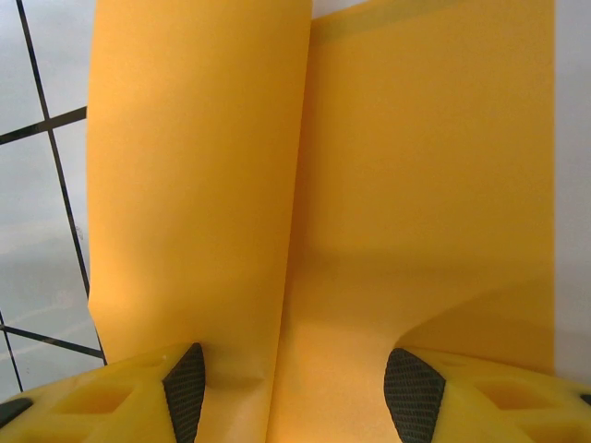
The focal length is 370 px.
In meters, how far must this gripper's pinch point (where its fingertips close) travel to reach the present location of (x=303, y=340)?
0.005

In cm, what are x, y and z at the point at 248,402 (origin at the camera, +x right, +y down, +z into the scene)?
(-1.4, 5.2, 10.7)

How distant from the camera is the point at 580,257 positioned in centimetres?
6.2

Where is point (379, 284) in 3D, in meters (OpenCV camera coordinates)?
(0.019, 0.013, 0.083)

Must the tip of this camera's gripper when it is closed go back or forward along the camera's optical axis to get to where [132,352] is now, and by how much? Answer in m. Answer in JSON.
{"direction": "forward", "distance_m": 0.019}

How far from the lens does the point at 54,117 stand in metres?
0.13

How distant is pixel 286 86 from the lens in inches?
3.23

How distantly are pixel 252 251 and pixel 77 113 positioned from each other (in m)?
0.08

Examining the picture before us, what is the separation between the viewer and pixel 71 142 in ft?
0.41

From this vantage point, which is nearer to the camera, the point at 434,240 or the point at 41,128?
the point at 434,240

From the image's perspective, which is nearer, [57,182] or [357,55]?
[357,55]

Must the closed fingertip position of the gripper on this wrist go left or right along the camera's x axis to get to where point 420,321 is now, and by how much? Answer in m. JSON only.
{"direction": "right", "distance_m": 0.025}

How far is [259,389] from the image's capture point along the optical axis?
0.346ft

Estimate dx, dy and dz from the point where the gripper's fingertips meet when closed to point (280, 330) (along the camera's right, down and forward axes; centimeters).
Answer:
(-0.6, -0.5, 0.7)

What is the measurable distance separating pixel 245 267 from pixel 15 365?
18.7cm

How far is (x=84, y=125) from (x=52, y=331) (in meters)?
0.10

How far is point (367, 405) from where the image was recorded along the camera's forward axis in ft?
0.29

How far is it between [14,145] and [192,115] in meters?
0.10

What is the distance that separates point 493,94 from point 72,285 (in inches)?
6.26

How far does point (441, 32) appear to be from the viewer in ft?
0.21

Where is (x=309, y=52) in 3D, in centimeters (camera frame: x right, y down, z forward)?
(0.3, -3.8, 7.9)

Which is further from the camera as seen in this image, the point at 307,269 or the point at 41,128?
the point at 41,128

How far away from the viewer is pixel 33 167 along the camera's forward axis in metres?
0.14

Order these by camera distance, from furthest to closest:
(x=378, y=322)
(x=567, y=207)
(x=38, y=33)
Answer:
(x=38, y=33) → (x=378, y=322) → (x=567, y=207)

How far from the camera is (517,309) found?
6.9 centimetres

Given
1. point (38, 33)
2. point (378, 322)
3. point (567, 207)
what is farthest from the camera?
point (38, 33)

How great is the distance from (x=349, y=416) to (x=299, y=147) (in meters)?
0.07
